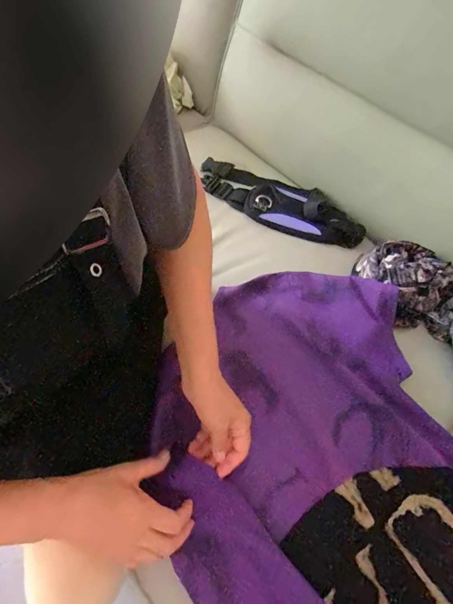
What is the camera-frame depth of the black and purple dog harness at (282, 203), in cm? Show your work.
Edge pixels: (201, 181), (366, 230)
Real size across the view ≈ 37.6 cm
Size in the image = √((366 - 201)² + (230 - 181)²) = 172 px
Focal length ≈ 310 px
Distance from the camera = focal length × real size / size in the image = 310 × 37.6 / 172 = 67.8 cm
